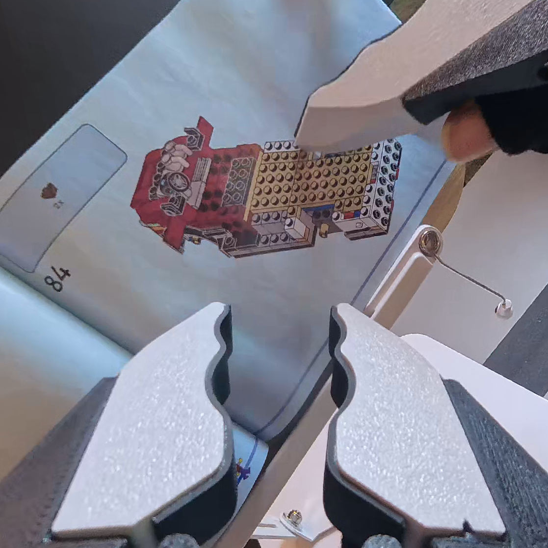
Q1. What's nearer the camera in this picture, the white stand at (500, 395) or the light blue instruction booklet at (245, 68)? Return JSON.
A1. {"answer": "light blue instruction booklet"}

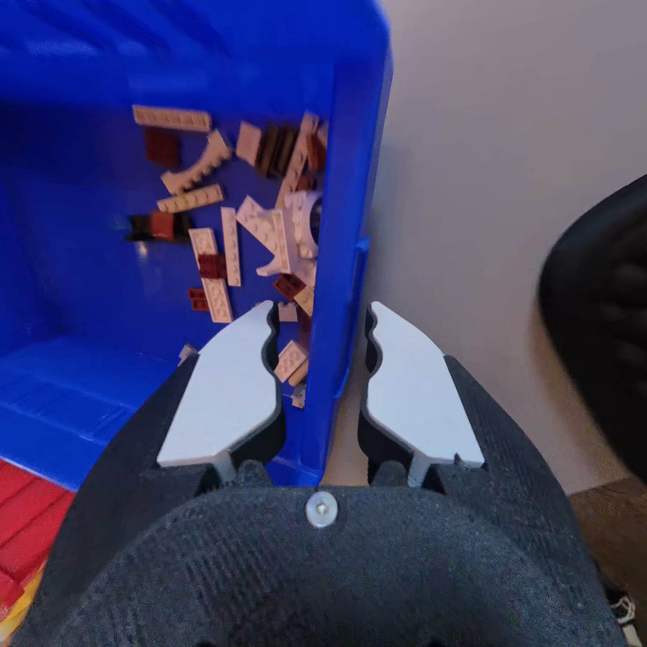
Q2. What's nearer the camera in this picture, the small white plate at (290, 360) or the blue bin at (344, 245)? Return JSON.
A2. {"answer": "blue bin"}

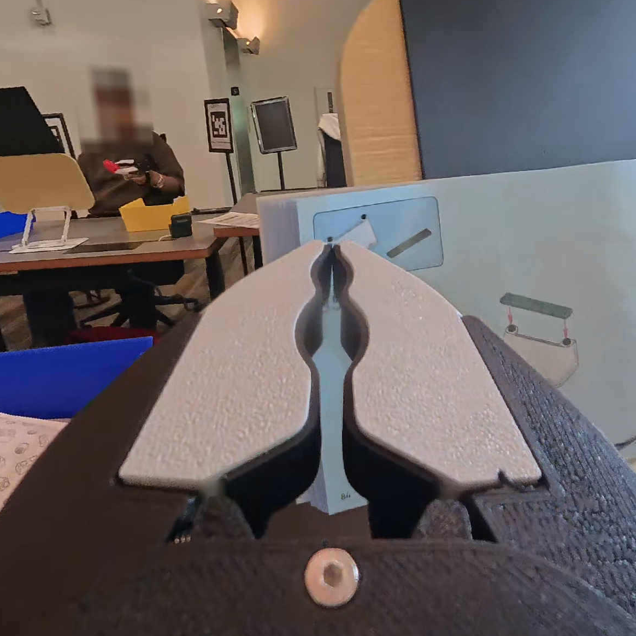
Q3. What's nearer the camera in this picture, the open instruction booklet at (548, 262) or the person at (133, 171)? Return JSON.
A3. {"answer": "open instruction booklet"}

